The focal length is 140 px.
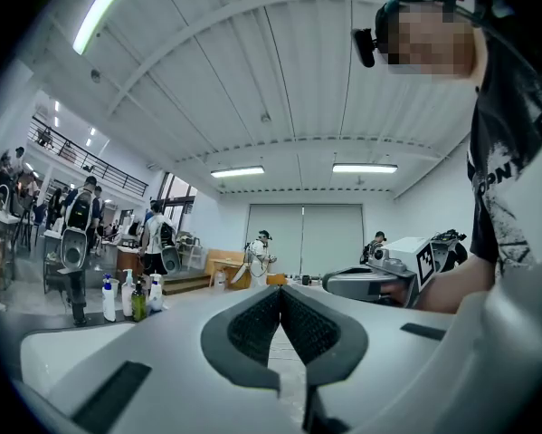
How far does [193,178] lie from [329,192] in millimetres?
3831

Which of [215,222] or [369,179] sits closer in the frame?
[369,179]

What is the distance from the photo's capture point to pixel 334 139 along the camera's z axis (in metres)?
1.892

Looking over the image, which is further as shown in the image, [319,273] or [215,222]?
[215,222]

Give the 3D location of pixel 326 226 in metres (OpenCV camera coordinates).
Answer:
(1.532, 0.253, 3.621)

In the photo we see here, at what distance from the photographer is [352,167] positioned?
197.3cm

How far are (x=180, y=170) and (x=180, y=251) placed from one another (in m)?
2.586

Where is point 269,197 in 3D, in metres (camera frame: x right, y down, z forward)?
(-0.057, -0.583, 4.159)

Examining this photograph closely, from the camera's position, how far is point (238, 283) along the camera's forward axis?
10.972 feet

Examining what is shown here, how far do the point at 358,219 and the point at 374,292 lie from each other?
401.0cm

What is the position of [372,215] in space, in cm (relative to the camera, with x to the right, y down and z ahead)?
(276.0, -5.1, 319.5)

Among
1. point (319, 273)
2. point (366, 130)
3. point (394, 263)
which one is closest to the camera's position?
point (394, 263)

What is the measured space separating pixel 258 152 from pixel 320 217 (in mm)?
2462

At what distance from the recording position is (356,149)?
182.4 centimetres

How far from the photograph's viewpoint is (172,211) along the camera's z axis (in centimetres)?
528.8

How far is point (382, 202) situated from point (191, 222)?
6343 mm

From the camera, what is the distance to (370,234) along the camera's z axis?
3121 millimetres

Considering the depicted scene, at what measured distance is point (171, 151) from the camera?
2474 mm

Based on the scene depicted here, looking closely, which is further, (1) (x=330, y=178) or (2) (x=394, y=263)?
(1) (x=330, y=178)

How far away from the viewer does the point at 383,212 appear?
10.214 feet

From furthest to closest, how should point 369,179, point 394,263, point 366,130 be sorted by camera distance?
point 369,179 → point 366,130 → point 394,263

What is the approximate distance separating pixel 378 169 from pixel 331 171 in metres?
1.012

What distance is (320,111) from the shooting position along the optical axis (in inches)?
57.94
